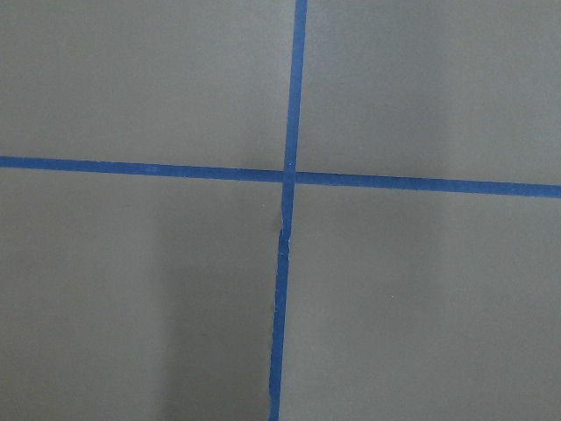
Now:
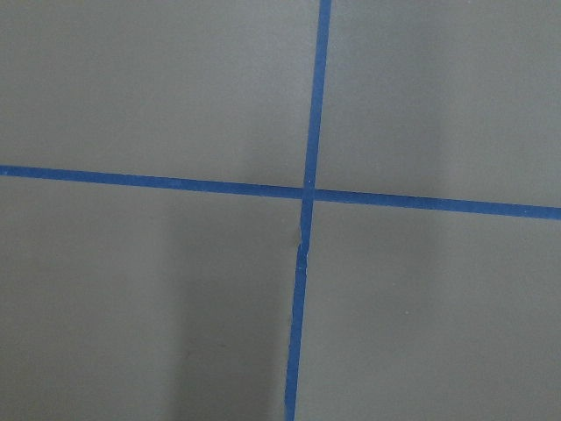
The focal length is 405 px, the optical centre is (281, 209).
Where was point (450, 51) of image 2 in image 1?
[433, 24]
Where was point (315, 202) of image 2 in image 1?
[296, 185]
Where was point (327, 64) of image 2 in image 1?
[306, 41]
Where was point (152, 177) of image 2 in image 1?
[128, 163]
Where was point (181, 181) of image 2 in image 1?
[158, 167]
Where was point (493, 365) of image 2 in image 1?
[483, 348]
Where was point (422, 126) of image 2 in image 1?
[405, 104]
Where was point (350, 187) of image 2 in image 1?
[332, 169]
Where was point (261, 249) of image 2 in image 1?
[242, 235]
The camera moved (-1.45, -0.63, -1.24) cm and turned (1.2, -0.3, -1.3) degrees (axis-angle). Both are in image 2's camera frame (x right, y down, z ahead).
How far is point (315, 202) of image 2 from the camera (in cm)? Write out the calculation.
Same point in image 1: (296, 185)
Lens distortion: small
Without the rotation = (296, 185) rotated by (-1.2, 0.3, 1.3) degrees = (299, 194)
Shift in x = 299 - 315 = -16 px
Pixels from centre = 299 - 281 = 18 px
Depth = (focal length × move right - pixels from centre × move ahead) / shift = (405 × (-1.45) - 18 × (-1.24)) / (-16) = (-587.25 - (-22.32)) / (-16) = -564.93 / (-16) = 35.3 cm
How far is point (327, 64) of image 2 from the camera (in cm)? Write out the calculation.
Same point in image 1: (306, 41)
Lens distortion: small
Without the rotation = (306, 41) rotated by (-1.2, 0.3, 1.3) degrees = (312, 51)
Shift in x = 312 - 327 = -15 px
Pixels from centre = 312 - 281 = 31 px
Depth = (focal length × move right - pixels from centre × move ahead) / shift = (405 × (-1.45) - 31 × (-1.24)) / (-15) = (-587.25 - (-38.44)) / (-15) = -548.81 / (-15) = 36.6 cm
